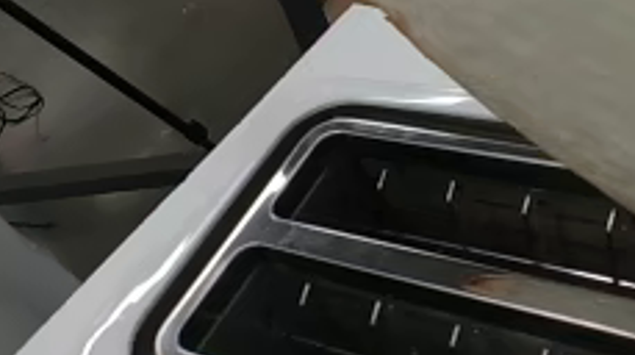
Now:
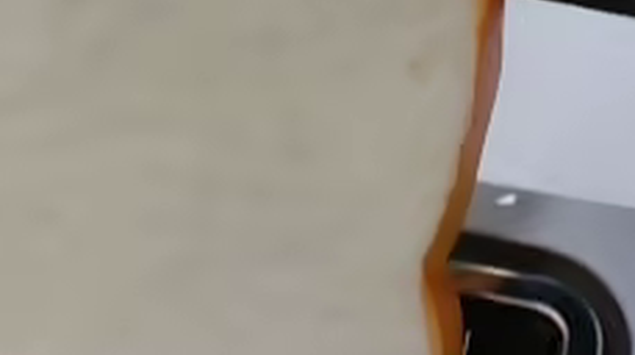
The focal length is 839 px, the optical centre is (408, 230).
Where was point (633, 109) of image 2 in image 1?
out of view
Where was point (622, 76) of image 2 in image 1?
out of view
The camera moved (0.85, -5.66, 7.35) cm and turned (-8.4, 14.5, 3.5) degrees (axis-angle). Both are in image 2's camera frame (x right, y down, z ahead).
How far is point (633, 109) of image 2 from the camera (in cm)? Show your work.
Same point in image 1: out of view, so can't triangulate
Estimated depth: about 42.6 cm
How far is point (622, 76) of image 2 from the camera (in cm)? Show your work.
Same point in image 1: out of view, so can't triangulate
Estimated depth: about 43.9 cm
